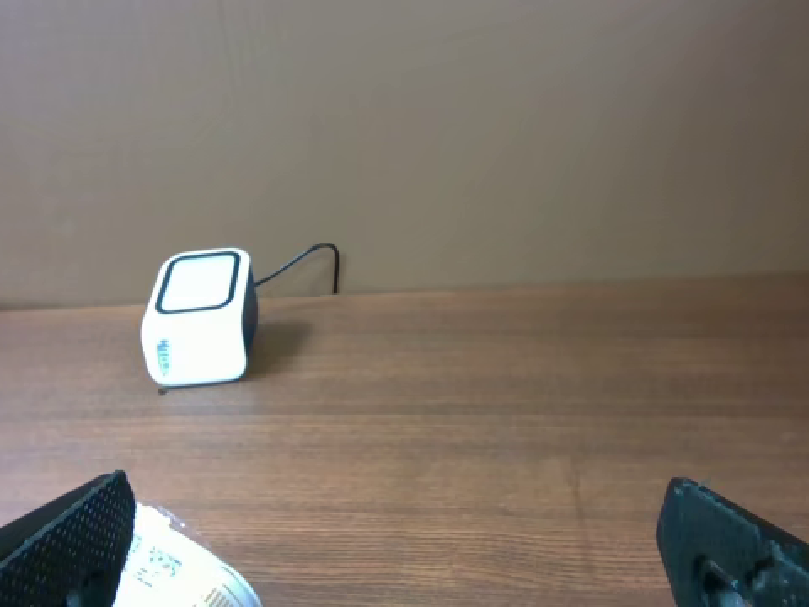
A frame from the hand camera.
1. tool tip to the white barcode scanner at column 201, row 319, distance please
414 mm.
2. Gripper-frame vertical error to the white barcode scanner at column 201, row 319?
139 mm down.
